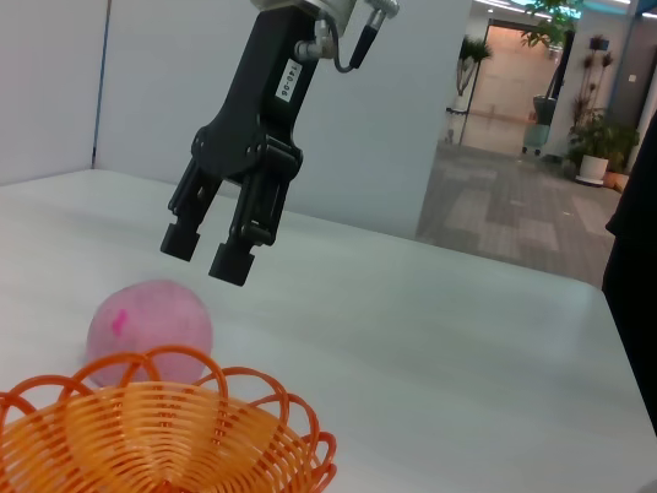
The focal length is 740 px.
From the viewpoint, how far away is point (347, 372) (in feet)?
1.383

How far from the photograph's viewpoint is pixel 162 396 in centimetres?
29.4

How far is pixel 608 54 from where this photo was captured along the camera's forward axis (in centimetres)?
334.5

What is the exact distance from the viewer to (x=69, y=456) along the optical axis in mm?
260

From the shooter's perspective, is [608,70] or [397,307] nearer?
[397,307]

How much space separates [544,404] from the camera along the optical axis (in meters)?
0.429

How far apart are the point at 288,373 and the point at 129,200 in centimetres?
36.1

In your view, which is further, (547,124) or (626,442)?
(547,124)

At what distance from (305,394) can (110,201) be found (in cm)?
37.6

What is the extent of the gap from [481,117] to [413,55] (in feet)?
9.208

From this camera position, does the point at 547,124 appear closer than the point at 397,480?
No

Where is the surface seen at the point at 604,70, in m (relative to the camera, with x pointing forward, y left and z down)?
(3.371, -1.213, -0.775)

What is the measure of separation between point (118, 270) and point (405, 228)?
0.357 m

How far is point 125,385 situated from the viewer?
290 mm

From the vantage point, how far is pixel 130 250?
0.560m

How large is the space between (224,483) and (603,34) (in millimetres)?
3449

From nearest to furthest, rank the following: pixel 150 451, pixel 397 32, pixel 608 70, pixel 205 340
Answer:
pixel 150 451
pixel 205 340
pixel 397 32
pixel 608 70

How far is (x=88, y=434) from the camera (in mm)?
269

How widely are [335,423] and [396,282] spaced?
25.3 cm

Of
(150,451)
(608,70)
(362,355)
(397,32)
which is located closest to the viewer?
(150,451)

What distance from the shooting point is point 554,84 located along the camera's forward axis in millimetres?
3390

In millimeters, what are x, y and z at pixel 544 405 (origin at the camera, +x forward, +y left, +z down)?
(428, -122, 90)

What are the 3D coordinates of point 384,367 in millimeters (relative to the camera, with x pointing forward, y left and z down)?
(438, -33, 71)
